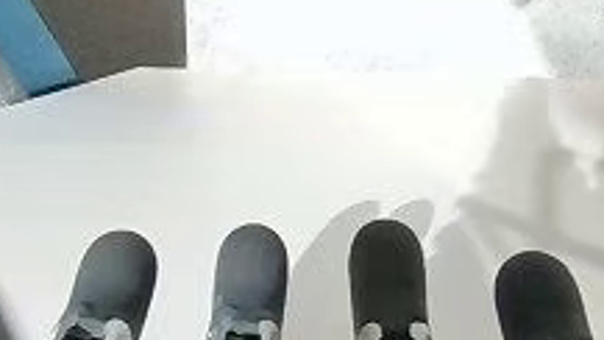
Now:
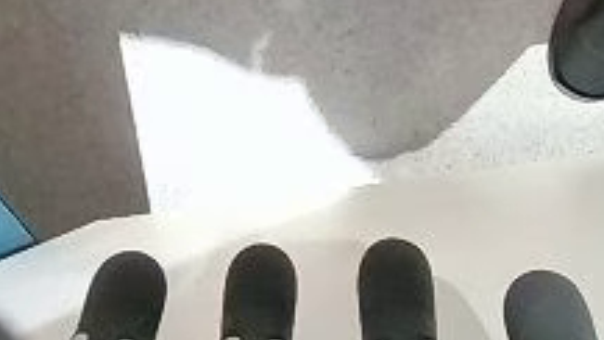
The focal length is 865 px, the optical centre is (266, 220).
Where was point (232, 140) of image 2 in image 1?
[275, 7]
